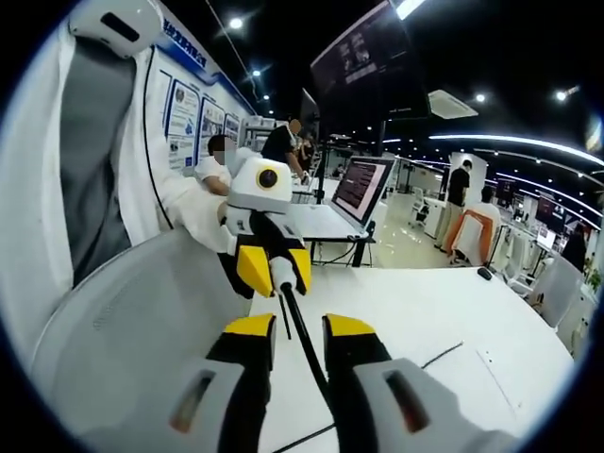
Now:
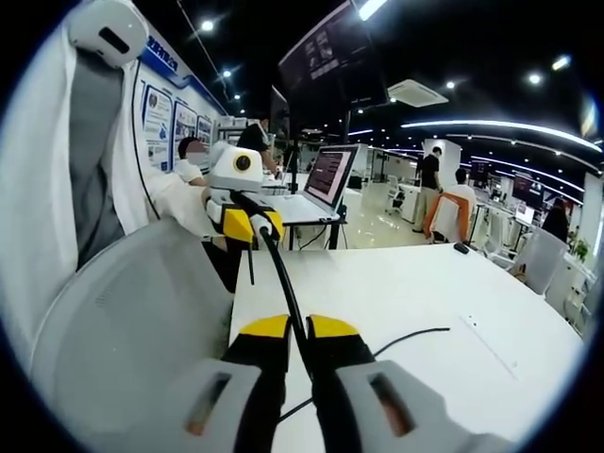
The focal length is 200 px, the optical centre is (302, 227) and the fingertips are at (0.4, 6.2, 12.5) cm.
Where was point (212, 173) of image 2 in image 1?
[232, 187]
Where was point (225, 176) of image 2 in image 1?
[245, 192]
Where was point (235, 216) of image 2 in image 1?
[251, 259]
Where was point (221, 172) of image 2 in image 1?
[241, 188]
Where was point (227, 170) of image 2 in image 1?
[249, 186]
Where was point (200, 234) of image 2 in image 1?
[215, 248]
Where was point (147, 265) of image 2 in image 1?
[155, 279]
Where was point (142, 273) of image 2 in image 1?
[150, 287]
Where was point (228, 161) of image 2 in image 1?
[251, 175]
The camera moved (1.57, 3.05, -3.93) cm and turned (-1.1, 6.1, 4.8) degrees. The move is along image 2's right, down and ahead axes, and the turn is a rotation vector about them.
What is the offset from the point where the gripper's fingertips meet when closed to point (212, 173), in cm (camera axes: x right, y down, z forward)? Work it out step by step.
Same point in image 1: (232, 187)
Lens distortion: too large to triangulate
Depth ~ 24.9 cm
Right of the camera ~ -12.3 cm
Down from the camera ~ -7.5 cm
Offset = (right, down, depth) - fingertips = (-12.3, -7.5, 24.9) - (0.4, 6.2, 12.5) = (-12.7, -13.7, 12.4) cm
Would closing now pinch that exact spot? no
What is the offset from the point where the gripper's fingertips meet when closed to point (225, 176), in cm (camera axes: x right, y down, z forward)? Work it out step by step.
Same point in image 1: (245, 192)
Lens distortion: too large to triangulate
Depth ~ 25.4 cm
Right of the camera ~ -10.6 cm
Down from the camera ~ -7.1 cm
Offset = (right, down, depth) - fingertips = (-10.6, -7.1, 25.4) - (0.4, 6.2, 12.5) = (-11.0, -13.3, 12.9) cm
Would closing now pinch that exact spot? no
